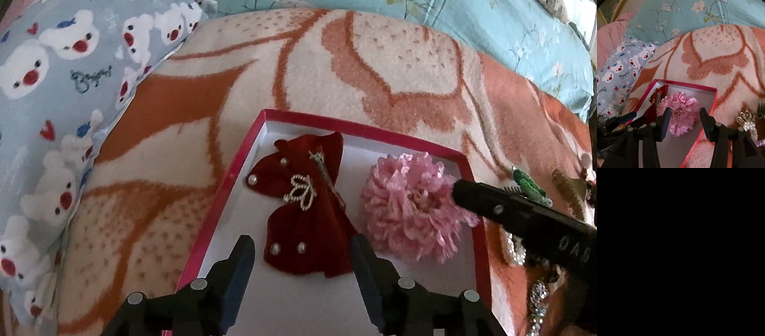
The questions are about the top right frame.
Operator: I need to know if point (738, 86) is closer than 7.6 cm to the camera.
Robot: no
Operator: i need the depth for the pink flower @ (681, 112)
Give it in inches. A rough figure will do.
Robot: approx. 5 in
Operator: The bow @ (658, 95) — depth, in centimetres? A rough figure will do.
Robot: approx. 21 cm
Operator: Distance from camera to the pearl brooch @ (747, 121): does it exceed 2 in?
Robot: yes
